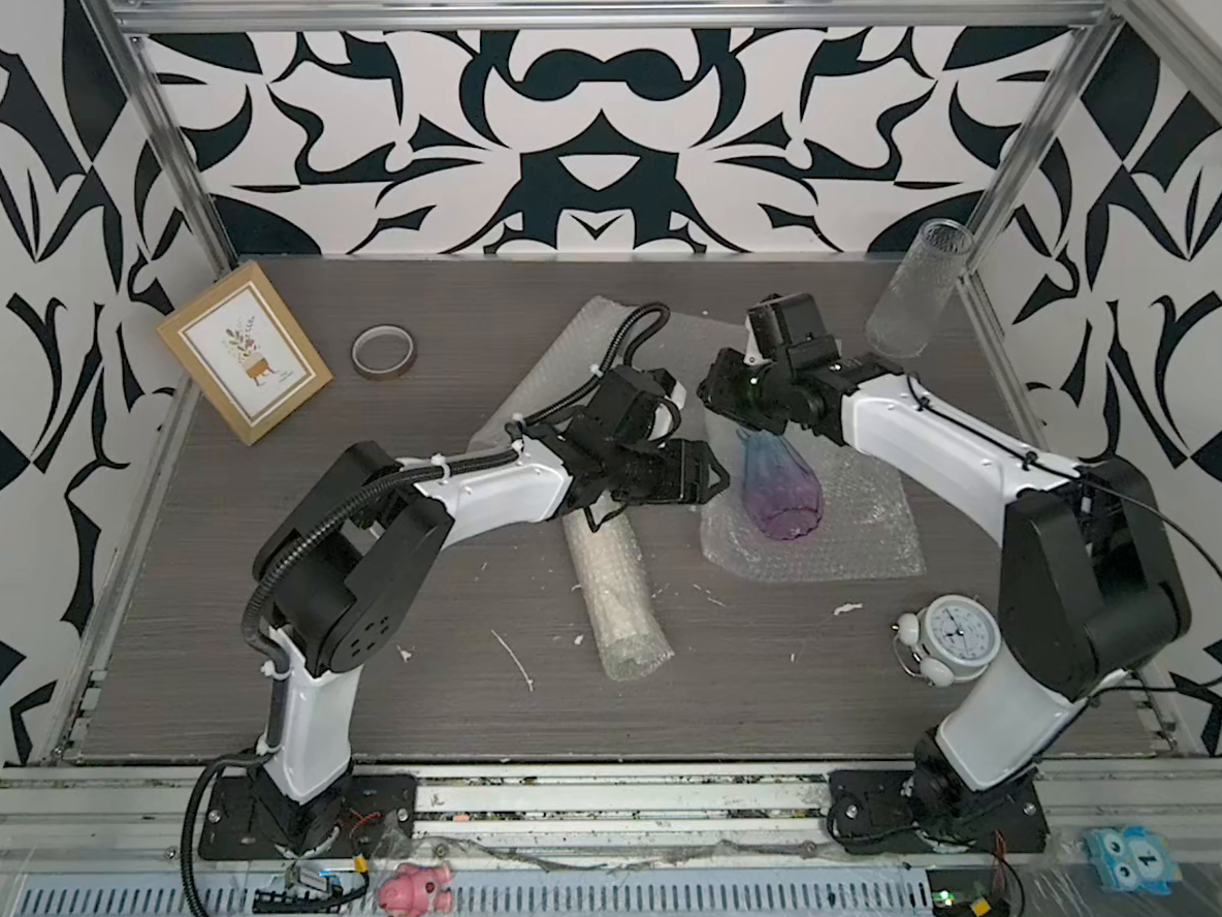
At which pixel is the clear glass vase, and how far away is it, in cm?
(905, 313), 109.0 cm
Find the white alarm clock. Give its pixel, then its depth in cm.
(954, 638), 82.6 cm
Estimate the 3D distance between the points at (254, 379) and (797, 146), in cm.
81.3
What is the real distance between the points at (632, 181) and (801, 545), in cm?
56.0
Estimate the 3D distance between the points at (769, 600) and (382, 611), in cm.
54.7
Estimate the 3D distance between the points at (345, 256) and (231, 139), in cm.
25.1
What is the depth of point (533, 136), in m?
1.100
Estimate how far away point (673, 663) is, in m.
0.830
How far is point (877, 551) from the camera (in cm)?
92.3
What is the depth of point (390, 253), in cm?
125.3
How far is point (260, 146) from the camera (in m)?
1.110
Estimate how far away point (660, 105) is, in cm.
107.5
